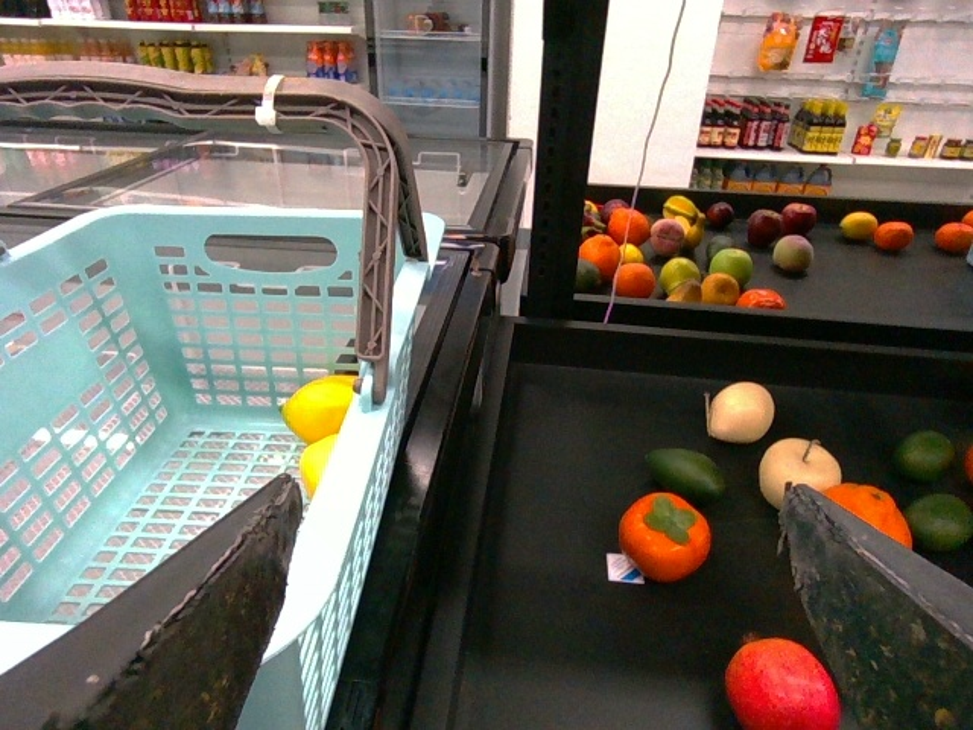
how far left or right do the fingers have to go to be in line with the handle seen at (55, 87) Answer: Left 188 mm.
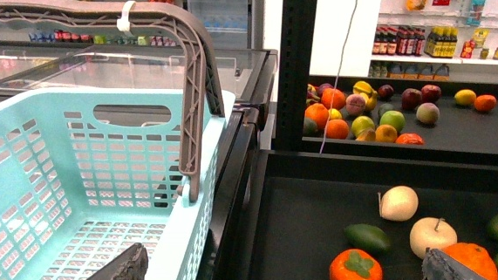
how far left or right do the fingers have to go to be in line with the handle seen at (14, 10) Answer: Left 180 mm.
